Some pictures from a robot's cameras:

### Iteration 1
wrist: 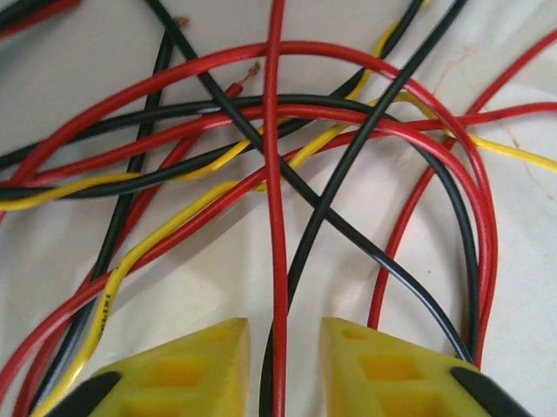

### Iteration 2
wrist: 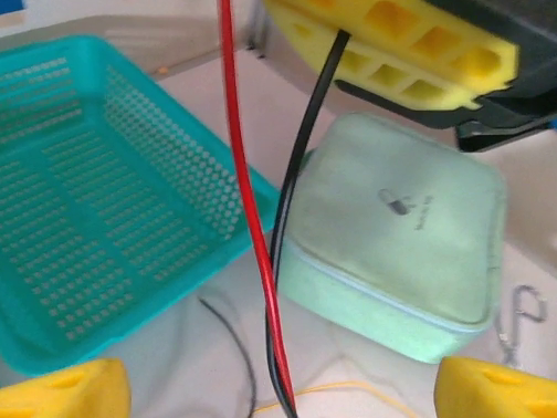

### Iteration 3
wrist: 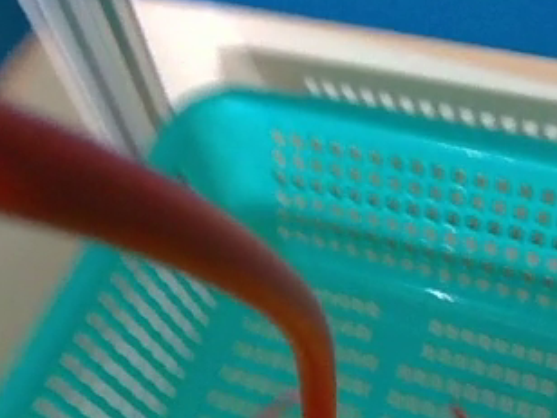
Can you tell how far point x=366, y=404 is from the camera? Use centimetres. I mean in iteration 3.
It's roughly 36.6 centimeters from the lens.

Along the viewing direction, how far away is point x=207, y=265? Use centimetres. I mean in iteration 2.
Close to 35.8 centimeters.

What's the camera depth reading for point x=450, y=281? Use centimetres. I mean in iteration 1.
Estimated at 11.2 centimeters.

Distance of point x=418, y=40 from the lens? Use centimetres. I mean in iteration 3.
34.4 centimeters, roughly.

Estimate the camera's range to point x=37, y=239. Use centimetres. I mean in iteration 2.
It's about 45.4 centimeters away.

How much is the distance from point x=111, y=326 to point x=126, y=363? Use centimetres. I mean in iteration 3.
roughly 2.3 centimeters

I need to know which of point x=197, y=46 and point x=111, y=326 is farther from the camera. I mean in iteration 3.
Point x=197, y=46 is farther.

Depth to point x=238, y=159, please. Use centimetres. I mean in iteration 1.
The depth is 9.6 centimeters.

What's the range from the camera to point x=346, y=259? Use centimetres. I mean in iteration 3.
40.8 centimeters.

